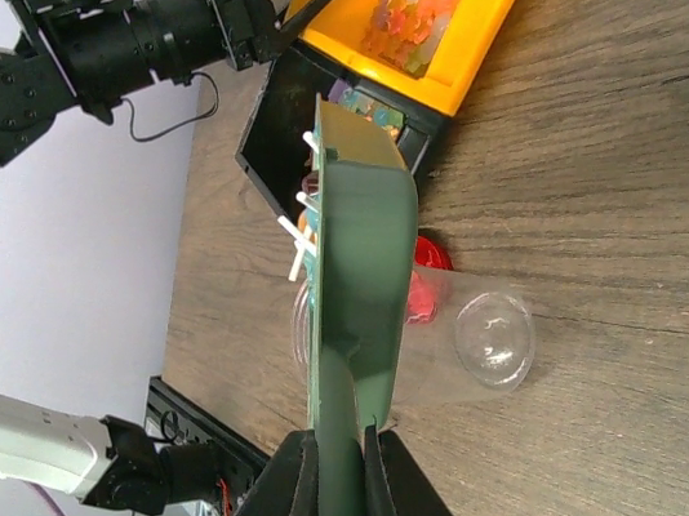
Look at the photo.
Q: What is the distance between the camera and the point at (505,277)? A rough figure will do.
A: 0.31 meters.
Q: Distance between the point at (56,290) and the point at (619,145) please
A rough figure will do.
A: 0.76 meters.
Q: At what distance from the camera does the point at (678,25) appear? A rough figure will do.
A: 0.26 meters.
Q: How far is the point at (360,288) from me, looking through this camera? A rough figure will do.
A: 0.12 meters.
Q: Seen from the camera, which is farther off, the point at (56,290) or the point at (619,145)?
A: The point at (56,290).
